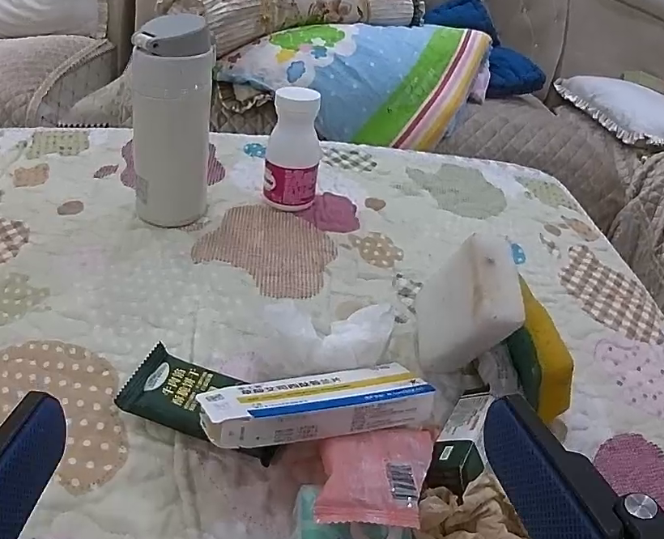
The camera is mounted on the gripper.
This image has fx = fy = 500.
### what is distance of pixel (304, 136) to the camera
Around 0.425 m

### I want the one farther from the camera, pixel (359, 205) or pixel (246, 7).
Pixel (246, 7)

### how far apart pixel (600, 371) and pixel (246, 7)
Around 0.955 m

### I'd like the distance from the camera to pixel (600, 371).
Around 0.353 m

### Depth-wise, pixel (597, 426) or pixel (338, 2): which comes first?
Pixel (597, 426)

### I'd like the distance from the camera to pixel (31, 211).
Around 0.396 m

